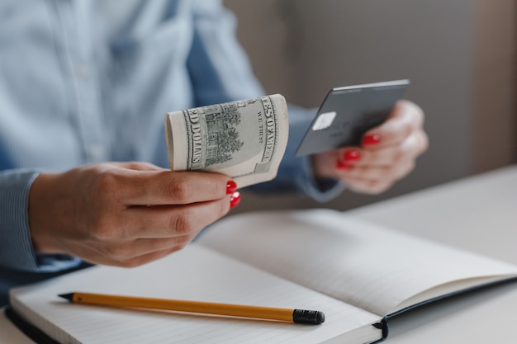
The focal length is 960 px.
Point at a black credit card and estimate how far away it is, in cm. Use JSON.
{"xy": [350, 115], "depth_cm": 60.9}
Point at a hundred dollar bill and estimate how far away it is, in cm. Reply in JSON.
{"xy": [230, 139], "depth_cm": 51.5}
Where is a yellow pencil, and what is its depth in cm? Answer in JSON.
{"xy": [202, 307], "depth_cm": 53.5}
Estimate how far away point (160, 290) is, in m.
0.57
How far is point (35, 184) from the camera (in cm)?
58.8
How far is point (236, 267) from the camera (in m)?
0.61
